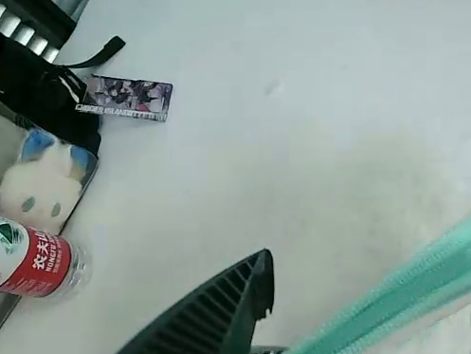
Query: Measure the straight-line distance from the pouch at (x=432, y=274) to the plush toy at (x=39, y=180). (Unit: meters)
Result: 0.434 meters
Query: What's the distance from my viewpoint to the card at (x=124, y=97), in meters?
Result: 0.502 meters
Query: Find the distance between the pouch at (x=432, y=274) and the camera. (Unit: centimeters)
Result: 15.7 centimeters
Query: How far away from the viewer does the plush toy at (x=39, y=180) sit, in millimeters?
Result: 448 millimeters
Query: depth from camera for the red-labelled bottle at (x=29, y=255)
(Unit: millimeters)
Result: 398 millimeters
